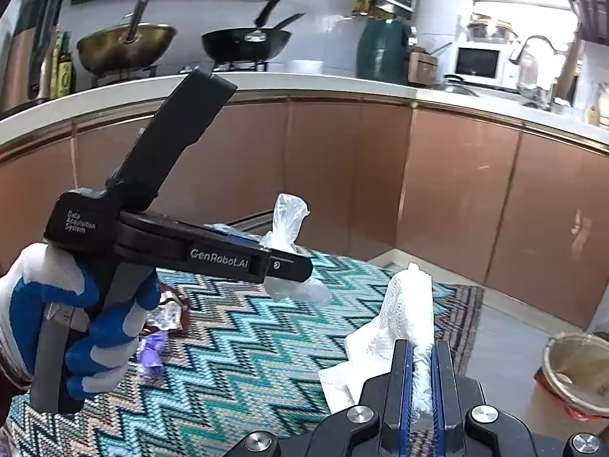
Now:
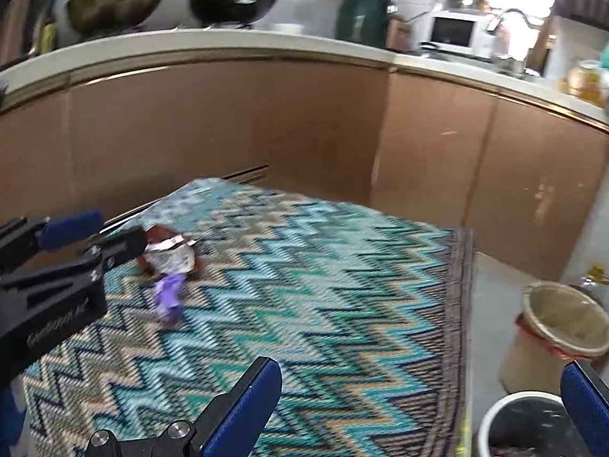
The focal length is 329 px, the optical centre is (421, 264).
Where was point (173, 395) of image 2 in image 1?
[146, 450]
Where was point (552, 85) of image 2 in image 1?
[580, 115]
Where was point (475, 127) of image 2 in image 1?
[500, 164]
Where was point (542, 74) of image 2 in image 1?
[571, 103]
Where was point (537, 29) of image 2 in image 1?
[563, 55]
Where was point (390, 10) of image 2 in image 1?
[411, 42]
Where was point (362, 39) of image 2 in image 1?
[382, 74]
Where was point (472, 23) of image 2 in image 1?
[497, 53]
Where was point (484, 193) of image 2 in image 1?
[511, 234]
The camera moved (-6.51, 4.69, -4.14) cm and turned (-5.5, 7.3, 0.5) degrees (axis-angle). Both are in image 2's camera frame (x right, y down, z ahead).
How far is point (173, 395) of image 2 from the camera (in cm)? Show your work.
Same point in image 1: (146, 450)
Lens distortion: too large to triangulate
Depth by eye ≈ 21.4 cm
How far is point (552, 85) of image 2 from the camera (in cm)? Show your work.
Same point in image 1: (580, 115)
Lens distortion: too large to triangulate
Depth by eye ≈ 138.6 cm
